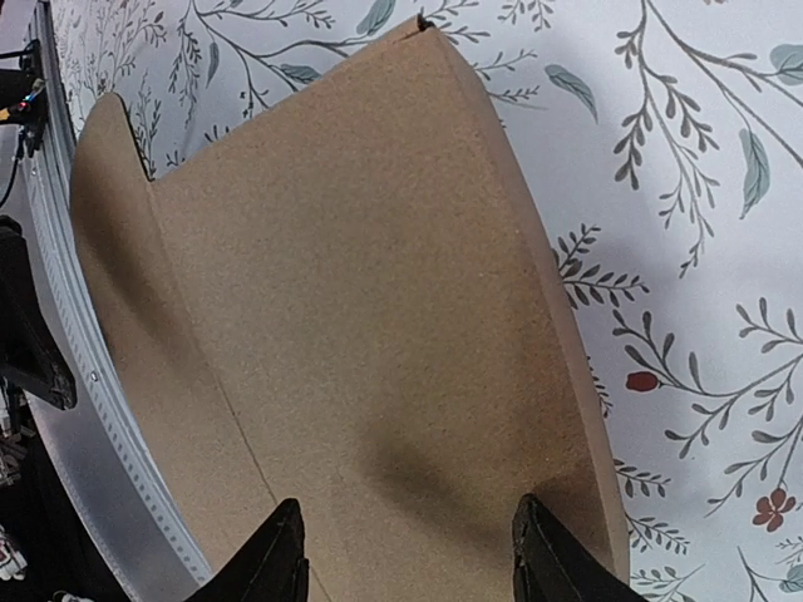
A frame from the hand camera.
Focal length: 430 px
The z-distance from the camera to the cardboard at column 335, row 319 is 0.116 m.
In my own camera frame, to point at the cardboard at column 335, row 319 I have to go up.
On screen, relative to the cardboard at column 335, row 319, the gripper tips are lower.
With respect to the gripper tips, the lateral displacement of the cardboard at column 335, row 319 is 0.020 m to the left.
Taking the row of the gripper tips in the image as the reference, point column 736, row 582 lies below it.
